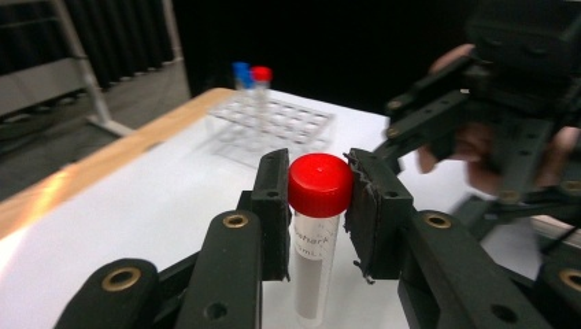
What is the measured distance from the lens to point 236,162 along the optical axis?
424 mm

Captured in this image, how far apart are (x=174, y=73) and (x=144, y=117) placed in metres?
0.729

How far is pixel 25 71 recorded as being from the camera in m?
1.333

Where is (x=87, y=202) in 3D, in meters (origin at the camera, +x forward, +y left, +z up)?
(0.359, 0.248, -0.045)

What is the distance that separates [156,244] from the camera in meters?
0.311

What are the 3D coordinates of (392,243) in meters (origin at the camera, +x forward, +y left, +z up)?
(0.077, -0.026, -0.020)

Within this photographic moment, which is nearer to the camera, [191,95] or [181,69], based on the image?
[191,95]

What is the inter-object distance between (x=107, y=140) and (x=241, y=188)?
1.544 metres

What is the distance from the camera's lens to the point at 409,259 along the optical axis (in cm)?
7.3

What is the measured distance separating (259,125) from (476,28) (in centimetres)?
26.0

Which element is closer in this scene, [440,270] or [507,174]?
[440,270]

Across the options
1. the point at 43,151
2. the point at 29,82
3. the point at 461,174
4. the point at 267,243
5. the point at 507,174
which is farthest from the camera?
the point at 43,151

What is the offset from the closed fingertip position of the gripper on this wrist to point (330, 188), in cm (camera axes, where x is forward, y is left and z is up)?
(-2.5, -0.2, 0.1)

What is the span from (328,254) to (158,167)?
364 mm

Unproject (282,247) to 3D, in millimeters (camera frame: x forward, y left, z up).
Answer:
(79, 2, -22)

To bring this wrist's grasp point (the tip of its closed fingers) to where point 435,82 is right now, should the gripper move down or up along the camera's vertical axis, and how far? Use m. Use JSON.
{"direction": "up", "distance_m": 0.059}

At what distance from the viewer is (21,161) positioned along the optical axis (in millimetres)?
1457

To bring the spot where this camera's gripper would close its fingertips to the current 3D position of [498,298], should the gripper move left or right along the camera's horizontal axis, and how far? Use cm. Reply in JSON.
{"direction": "right", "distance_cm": 2.5}

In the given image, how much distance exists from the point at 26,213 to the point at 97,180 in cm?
8.6

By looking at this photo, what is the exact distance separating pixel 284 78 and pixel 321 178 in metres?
1.167

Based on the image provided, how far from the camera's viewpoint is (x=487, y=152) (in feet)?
0.625

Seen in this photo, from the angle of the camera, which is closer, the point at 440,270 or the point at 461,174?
the point at 440,270

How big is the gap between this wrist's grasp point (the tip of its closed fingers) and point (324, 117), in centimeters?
29.0

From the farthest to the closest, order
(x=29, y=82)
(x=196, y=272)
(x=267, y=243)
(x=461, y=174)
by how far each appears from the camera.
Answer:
(x=29, y=82), (x=461, y=174), (x=267, y=243), (x=196, y=272)

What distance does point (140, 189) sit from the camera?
1.240 feet

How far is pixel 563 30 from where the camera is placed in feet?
0.416

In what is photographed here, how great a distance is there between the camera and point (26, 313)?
9.96 inches
